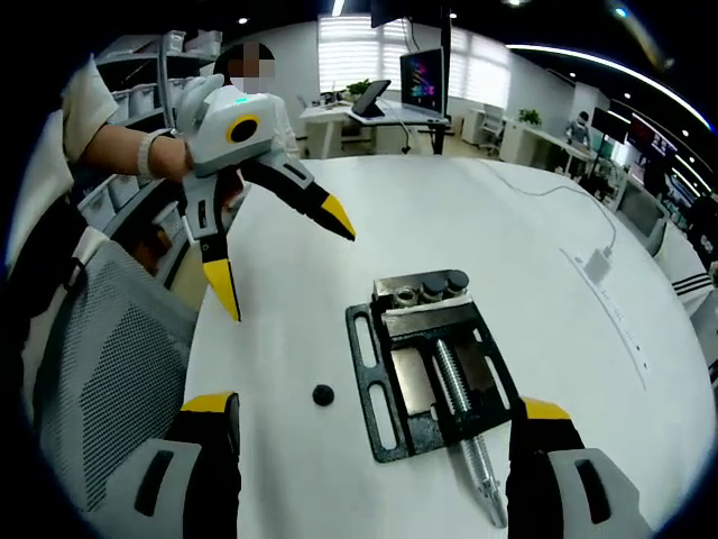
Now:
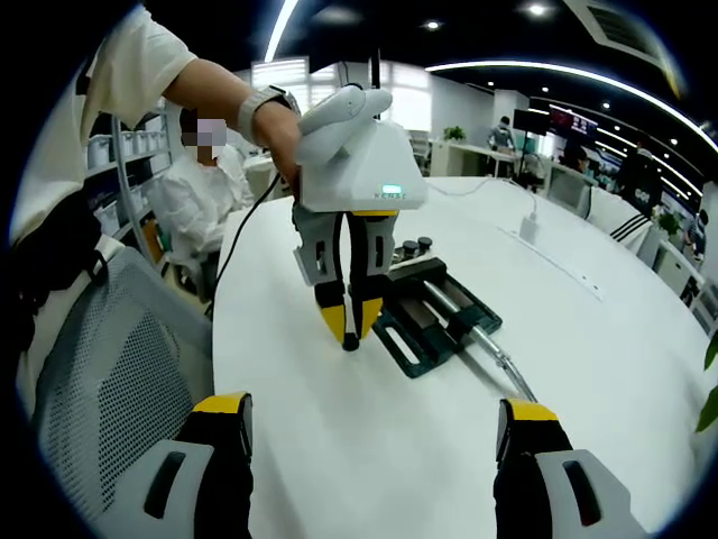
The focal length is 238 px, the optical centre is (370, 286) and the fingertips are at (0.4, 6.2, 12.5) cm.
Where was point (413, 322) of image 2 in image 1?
[401, 400]
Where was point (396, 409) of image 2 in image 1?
[349, 495]
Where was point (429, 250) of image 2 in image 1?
[461, 294]
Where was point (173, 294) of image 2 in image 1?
[156, 290]
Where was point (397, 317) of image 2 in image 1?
[390, 376]
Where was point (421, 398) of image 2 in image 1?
[382, 489]
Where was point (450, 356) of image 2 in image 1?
[435, 449]
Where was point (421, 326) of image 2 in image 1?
[408, 410]
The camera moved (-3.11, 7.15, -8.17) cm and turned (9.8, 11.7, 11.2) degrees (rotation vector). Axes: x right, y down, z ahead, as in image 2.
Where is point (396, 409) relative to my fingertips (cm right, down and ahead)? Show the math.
Same point in image 1: (349, 495)
Lens distortion: too large to triangulate
Depth ~ 18.0 cm
Right of the camera ~ 2.2 cm
Down from the camera ~ 10.3 cm
Offset = (right, down, depth) - fingertips = (2.2, 10.3, 18.0) - (0.4, 6.2, 12.5) = (1.8, 4.1, 5.5) cm
Between the fingers? no
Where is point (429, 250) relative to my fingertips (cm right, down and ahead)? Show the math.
Same point in image 1: (461, 294)
Lens distortion: small
Corrected for the turn = (461, 294) rotated by (-9.8, -11.7, -11.2) degrees = (413, 321)
Disparity in y = 321 - 250 = 71 px
Pixels from centre = 321 - 286 = 35 px
Depth = (focal length * move down - pixels from centre * move ahead) / disparity = (238 * 7.15 - 35 * (-8.17)) / 71 = (1701.7 - (-285.95)) / 71 = 1987.65 / 71 = 28.0 cm
Right of the camera ~ 7.2 cm
Down from the camera ~ -4.3 cm
Offset = (right, down, depth) - fingertips = (7.2, -4.3, 28.0) - (0.4, 6.2, 12.5) = (6.8, -10.5, 15.5) cm
Between the fingers? no
